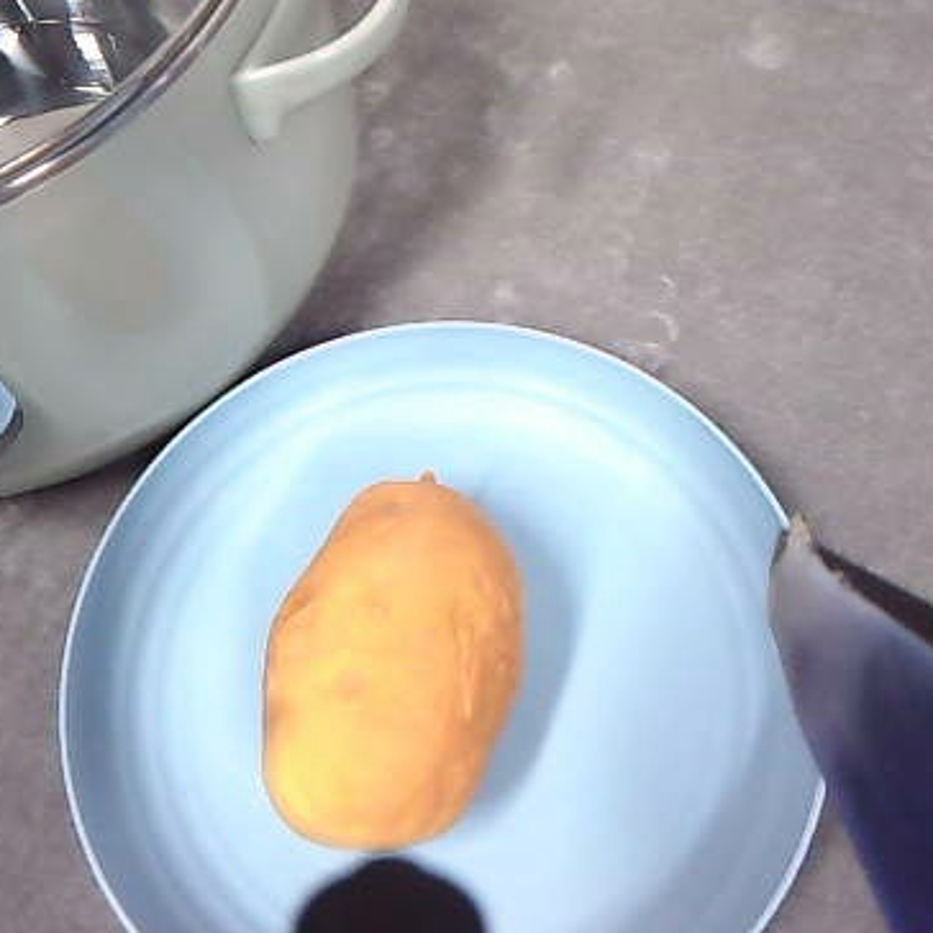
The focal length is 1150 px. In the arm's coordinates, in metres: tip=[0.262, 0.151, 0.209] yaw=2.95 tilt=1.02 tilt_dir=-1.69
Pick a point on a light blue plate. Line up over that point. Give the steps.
Light blue plate: at (639, 821)
Spot straight below the gripper: (457, 914)
Error right in the image ≈ 0.020 m
Error up in the image ≈ -0.044 m (as if seen from straight overhead; perspective puts the point's pixel above the landing spot)
Image right, in the arm's axes = (cos(yaw), sin(yaw)) = (cos(2.95), sin(2.95)) = (-0.982, 0.190)
Image up, in the arm's axes = (-sin(yaw), cos(yaw)) = (-0.190, -0.982)
Move = error right × image right + error up × image up = 0.020 × (-0.982, 0.190) + (-0.044) × (-0.190, -0.982) = (-0.011, 0.047) m
Target = tip + move = (0.262, 0.151) + (-0.011, 0.047) = (0.251, 0.198) m
Distance to move = √((-0.011)² + 0.047²) = 0.048 m
Already lined up (within 0.02 m)? 0.048 ≥ 0.02, so no
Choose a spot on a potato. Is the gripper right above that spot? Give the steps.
Potato: at (393, 654)
Spot straight below the gripper: (457, 914)
Error right in the image ≈ -0.010 m
Error up in the image ≈ 0.043 m
Image right, in the arm's axes = (cos(yaw), sin(yaw)) = (cos(2.95), sin(2.95)) = (-0.982, 0.190)
Image up, in the arm's axes = (-sin(yaw), cos(yaw)) = (-0.190, -0.982)
Move = error right × image right + error up × image up = -0.010 × (-0.982, 0.190) + 0.043 × (-0.190, -0.982) = (0.002, -0.044) m
Target = tip + move = (0.262, 0.151) + (0.002, -0.044) = (0.264, 0.107) m
Distance to move = √(0.002² + (-0.044)²) = 0.044 m
Lined up (within 0.02 m)? 0.044 ≥ 0.02, so no
